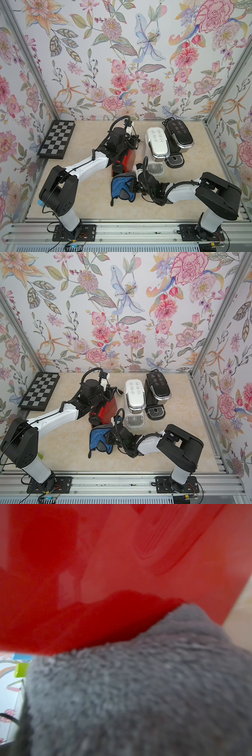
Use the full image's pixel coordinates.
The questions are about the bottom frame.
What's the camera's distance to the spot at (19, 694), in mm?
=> About 571 mm
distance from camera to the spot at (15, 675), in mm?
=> About 356 mm
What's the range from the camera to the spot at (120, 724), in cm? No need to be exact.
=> About 5 cm
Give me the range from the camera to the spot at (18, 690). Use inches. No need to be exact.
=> About 23 in
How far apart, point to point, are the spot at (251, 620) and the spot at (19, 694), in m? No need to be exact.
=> About 0.70 m
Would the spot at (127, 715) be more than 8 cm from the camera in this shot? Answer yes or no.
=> No
